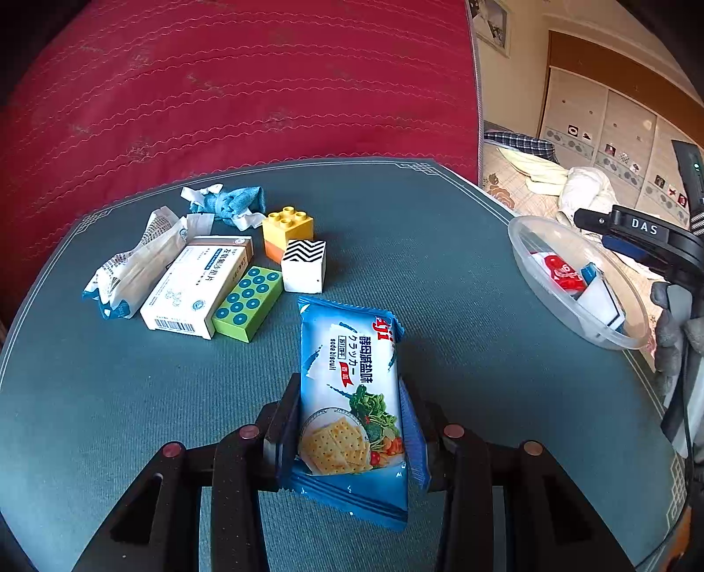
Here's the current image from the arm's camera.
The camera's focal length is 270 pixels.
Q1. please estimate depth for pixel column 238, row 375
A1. approximately 0.155 m

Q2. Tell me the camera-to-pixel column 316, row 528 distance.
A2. approximately 0.098 m

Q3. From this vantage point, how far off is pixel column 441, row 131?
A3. approximately 0.615 m

